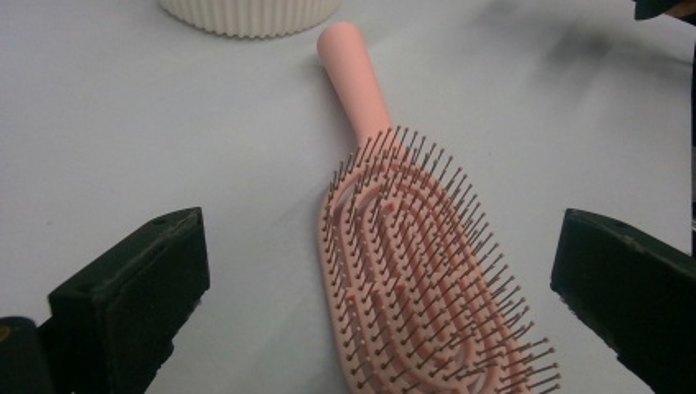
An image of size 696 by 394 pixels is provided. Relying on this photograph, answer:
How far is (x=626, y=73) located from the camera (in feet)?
1.060

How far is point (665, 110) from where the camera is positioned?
294 millimetres

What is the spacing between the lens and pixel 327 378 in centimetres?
12.9

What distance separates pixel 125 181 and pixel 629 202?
0.282 m

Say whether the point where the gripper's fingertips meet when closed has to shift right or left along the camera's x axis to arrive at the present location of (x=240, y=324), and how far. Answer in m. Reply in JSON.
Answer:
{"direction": "left", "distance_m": 0.051}

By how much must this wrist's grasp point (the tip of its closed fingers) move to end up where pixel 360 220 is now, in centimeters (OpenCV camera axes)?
(-0.4, 0.3, 4.8)

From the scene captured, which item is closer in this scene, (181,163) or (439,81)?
(181,163)

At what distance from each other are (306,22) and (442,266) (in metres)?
0.200

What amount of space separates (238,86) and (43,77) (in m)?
0.103

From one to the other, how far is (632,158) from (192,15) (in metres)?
0.313

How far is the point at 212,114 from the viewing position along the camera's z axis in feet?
0.653

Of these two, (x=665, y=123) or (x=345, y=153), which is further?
(x=665, y=123)

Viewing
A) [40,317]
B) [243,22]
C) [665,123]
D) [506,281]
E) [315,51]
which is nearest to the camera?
[40,317]

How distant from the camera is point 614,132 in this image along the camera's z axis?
0.860 ft

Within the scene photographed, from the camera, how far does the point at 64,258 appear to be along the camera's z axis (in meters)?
0.139

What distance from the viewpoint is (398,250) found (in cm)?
15.3

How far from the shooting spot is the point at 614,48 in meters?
0.351

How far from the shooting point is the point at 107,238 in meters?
0.146

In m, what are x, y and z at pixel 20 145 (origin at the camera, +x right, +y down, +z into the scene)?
(-0.154, -0.024, 0.166)

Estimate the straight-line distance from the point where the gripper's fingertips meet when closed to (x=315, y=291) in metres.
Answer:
0.052

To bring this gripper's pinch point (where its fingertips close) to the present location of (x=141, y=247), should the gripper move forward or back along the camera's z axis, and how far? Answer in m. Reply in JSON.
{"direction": "back", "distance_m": 0.045}

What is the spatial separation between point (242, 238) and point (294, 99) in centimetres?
10.1

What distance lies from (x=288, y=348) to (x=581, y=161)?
219mm

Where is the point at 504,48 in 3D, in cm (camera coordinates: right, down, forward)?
(13.8, -13.1, 31.1)

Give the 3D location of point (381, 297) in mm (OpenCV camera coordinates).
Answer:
(13, 40, 141)

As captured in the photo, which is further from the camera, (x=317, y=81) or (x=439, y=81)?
(x=439, y=81)

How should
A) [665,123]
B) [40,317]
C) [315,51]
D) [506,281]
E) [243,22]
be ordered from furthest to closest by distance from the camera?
[665,123], [315,51], [243,22], [506,281], [40,317]
